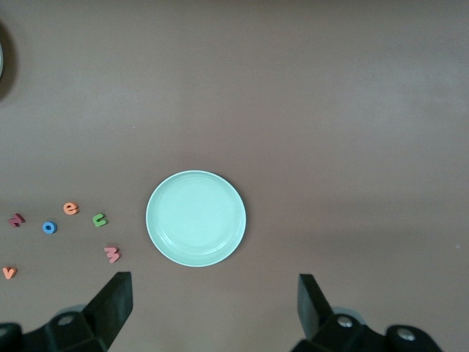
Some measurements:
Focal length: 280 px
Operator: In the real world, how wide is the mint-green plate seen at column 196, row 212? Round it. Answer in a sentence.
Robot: The physical width of the mint-green plate seen at column 196, row 212 comes out to 20 cm.
